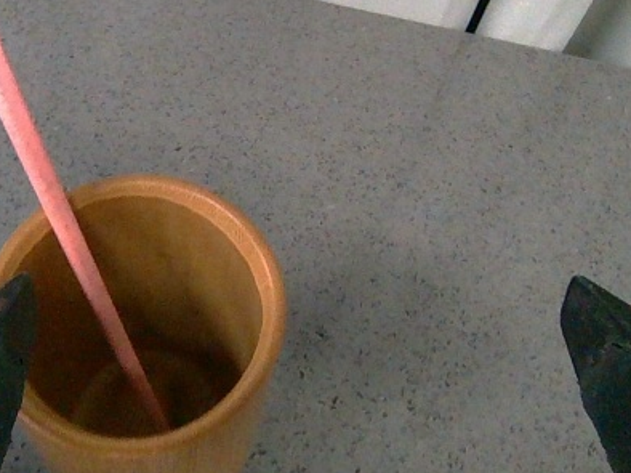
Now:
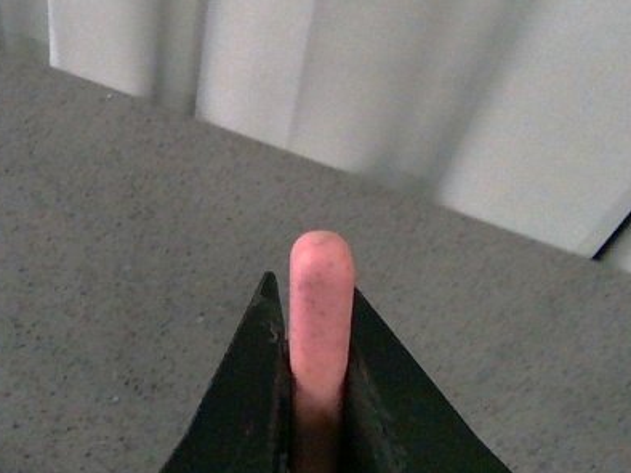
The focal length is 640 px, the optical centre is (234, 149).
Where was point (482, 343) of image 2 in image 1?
[349, 101]
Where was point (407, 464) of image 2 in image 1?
on the gripper
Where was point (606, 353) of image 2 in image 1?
[463, 99]
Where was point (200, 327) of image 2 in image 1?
[83, 111]
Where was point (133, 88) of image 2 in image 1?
out of view
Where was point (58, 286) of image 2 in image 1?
out of view
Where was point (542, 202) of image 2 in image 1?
out of view
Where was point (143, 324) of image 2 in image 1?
hidden
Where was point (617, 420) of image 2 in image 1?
[469, 147]
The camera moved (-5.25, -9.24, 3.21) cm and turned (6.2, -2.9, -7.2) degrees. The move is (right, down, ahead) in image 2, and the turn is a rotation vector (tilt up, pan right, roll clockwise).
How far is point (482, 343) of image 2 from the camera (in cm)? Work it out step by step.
In image 1: (349, 101)
Lens distortion: small
Without the rotation = (349, 101) rotated by (-6.2, 2.9, 7.2) degrees = (383, 187)
Parallax in y = 187 - 343 = -156 px
Pixels from centre = 187 - 149 = 38 px
Depth = (focal length * move down - pixels from centre * move ahead) / parallax = (640 * (-9.24) - 38 * 3.21) / (-156) = (-5913.6 - 121.98) / (-156) = -6035.58 / (-156) = 38.7 cm
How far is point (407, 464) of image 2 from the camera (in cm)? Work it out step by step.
In image 1: it moves with the camera, so can't triangulate
Depth by eye ~ 6.2 cm
